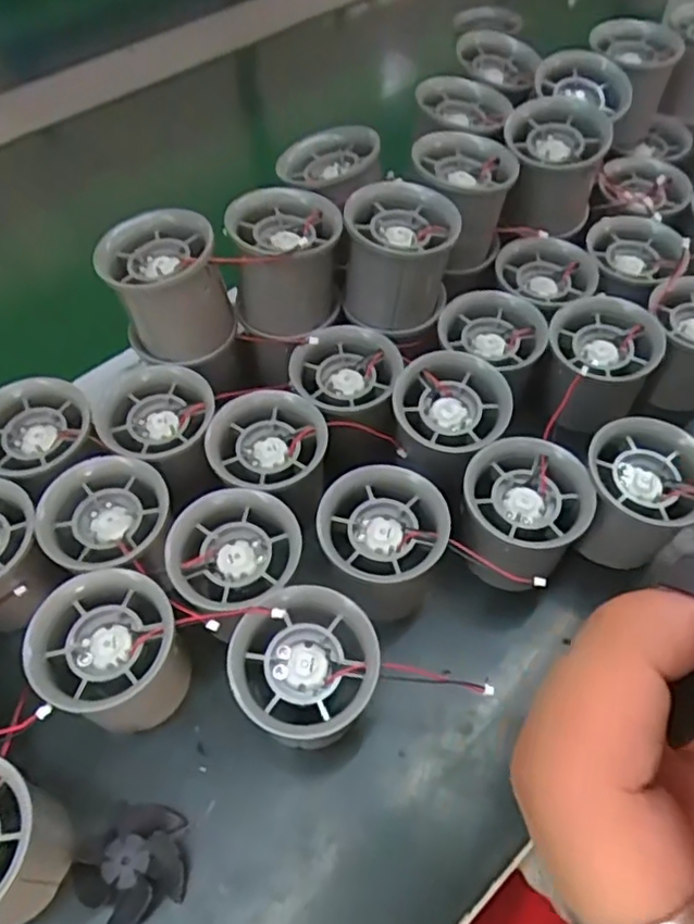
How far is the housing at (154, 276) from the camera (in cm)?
33.5
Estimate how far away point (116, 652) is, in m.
0.254
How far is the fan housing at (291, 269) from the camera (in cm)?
34.7
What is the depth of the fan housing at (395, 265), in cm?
34.6
